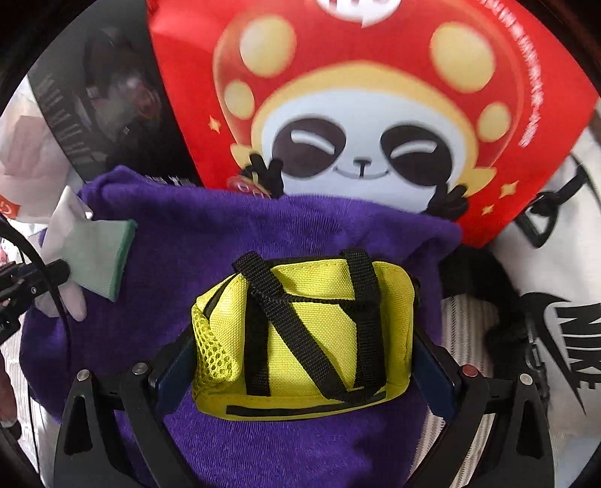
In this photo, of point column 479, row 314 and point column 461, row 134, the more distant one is point column 479, row 314.
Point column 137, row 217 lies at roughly 16 centimeters from the camera.
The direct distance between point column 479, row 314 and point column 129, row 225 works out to 30 centimeters.
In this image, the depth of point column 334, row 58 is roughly 7 centimeters.
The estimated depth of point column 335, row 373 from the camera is 8 centimeters.
